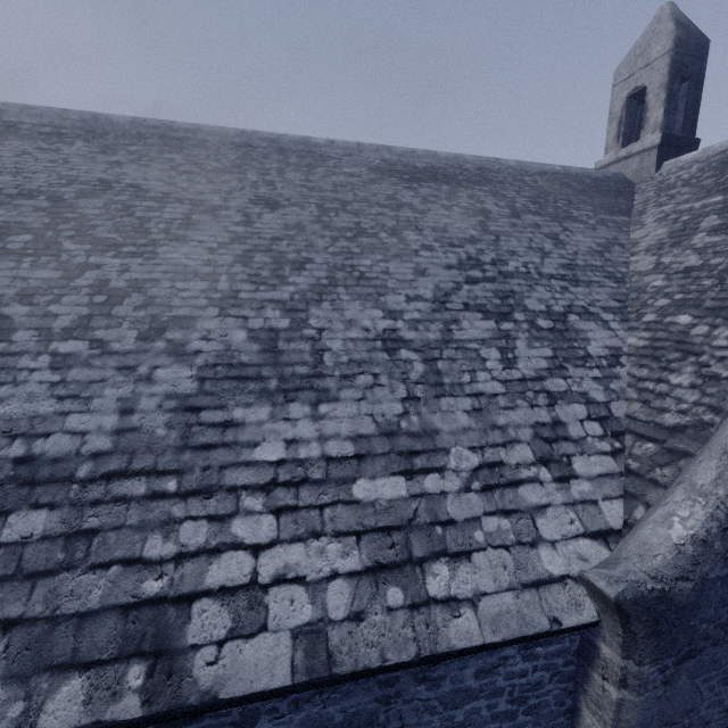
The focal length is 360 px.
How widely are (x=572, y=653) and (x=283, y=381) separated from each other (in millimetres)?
3942

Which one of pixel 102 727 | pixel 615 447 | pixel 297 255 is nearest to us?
pixel 102 727

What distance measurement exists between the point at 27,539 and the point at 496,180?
9.78 m

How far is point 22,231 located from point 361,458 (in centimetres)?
553

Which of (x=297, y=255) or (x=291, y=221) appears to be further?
(x=291, y=221)

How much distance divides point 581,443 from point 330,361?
3150 mm

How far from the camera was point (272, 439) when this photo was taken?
370cm

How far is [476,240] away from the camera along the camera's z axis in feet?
21.6

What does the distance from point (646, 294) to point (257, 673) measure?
7.32 m

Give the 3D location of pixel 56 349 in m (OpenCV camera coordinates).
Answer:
(-3.28, -0.15, 3.88)

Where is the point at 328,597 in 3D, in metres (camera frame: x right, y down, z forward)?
(-0.29, 1.91, 2.97)

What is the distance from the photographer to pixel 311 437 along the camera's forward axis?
378 centimetres

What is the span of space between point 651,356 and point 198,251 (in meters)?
6.57

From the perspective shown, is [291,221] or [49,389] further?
[291,221]

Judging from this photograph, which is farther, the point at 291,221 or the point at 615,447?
the point at 291,221

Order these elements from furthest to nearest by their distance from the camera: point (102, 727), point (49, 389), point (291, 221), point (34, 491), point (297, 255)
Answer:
point (291, 221) → point (297, 255) → point (49, 389) → point (34, 491) → point (102, 727)

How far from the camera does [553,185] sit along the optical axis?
8.73 m

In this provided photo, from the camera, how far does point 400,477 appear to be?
369 centimetres

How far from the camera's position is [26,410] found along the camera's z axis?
11.3 ft

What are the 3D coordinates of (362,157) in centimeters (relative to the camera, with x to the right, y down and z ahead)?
(-4, -461, 812)

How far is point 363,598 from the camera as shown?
3.00m

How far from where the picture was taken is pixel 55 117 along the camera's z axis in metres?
6.93

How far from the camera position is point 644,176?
9.42 metres
